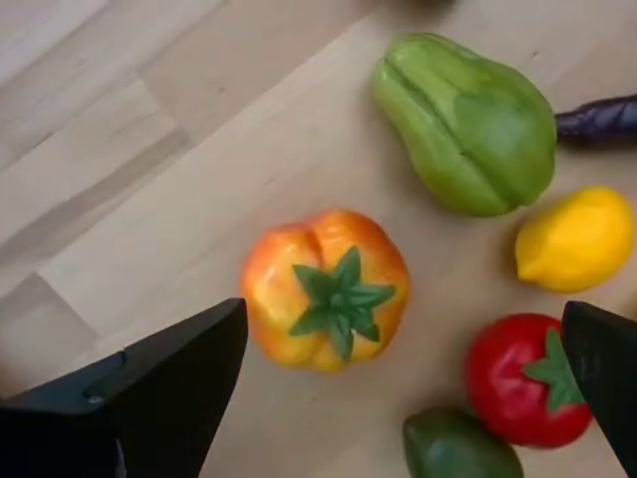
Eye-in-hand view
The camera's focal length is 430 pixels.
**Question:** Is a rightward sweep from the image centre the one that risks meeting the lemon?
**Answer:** Yes

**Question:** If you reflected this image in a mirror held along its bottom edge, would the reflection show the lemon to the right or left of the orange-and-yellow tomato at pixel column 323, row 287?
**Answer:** Right

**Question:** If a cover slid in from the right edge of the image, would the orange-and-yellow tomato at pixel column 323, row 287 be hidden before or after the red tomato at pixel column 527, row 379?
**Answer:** After

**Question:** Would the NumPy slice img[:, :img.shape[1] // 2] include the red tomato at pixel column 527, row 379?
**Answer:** No

